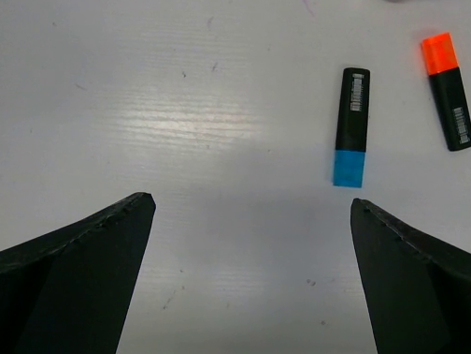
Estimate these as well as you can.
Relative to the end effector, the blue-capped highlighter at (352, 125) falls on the right.
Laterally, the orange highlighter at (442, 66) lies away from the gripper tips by 16 cm right.
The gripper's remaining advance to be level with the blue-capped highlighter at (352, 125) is 15 cm.
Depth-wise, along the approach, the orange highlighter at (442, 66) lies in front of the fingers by 19 cm.
